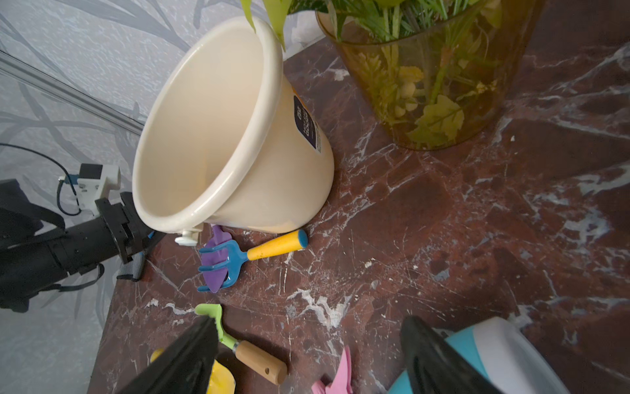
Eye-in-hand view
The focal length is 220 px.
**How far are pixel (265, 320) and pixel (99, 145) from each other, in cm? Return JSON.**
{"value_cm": 73.4}

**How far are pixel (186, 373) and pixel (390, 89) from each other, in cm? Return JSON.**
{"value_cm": 21.3}

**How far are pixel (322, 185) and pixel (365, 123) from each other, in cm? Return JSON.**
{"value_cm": 11.7}

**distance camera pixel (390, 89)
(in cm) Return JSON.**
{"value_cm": 18.8}

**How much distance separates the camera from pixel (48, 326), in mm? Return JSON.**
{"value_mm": 545}

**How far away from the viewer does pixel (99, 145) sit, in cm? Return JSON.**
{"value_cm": 66.8}

